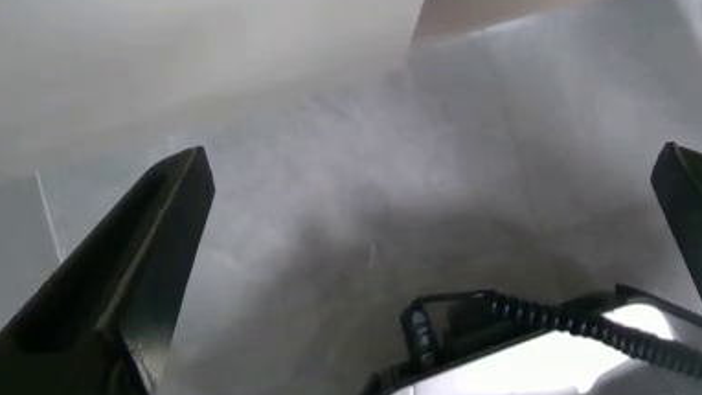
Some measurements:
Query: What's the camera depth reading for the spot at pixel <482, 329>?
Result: 0.509 metres
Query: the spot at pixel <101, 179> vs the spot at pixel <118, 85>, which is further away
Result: The spot at pixel <101, 179>
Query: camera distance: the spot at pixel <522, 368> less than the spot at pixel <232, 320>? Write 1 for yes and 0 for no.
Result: 1
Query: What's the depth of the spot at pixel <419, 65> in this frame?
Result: 0.736 metres
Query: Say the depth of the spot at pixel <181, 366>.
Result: 0.727 metres
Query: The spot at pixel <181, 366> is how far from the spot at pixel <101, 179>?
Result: 0.239 metres
